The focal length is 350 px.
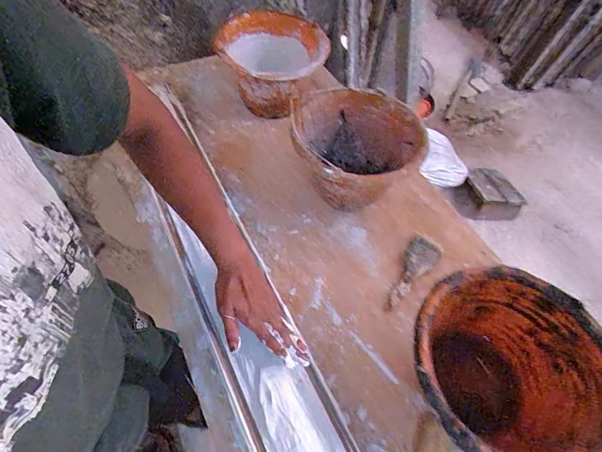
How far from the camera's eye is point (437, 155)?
167.2 cm

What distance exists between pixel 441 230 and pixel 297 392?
44.8cm

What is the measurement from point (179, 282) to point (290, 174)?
0.326 m

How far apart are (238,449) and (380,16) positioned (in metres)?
1.298

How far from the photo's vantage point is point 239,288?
521 mm

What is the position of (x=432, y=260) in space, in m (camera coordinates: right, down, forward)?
(0.245, 0.065, 0.655)

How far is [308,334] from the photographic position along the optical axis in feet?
1.981

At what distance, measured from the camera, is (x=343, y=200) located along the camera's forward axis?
69.0cm

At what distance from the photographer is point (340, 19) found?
3.451 ft

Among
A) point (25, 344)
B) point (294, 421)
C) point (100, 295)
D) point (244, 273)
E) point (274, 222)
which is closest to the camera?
point (25, 344)

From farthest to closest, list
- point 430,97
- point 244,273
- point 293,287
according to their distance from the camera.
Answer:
point 430,97 > point 293,287 > point 244,273

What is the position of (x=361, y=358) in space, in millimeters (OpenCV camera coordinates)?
(101, 220, 583)

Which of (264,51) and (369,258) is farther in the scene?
(264,51)

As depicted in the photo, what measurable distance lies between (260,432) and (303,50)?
2.540 ft

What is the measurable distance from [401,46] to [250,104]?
2.136 feet

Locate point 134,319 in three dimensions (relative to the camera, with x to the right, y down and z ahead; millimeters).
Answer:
(-256, 143, 538)

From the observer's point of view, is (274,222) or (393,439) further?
(274,222)

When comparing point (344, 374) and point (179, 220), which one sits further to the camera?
point (179, 220)

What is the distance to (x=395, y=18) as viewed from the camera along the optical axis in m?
1.113

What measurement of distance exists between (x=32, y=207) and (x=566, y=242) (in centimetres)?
191.3

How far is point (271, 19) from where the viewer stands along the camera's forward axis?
2.790ft

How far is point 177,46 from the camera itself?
1.137 meters

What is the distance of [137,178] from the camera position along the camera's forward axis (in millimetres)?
748
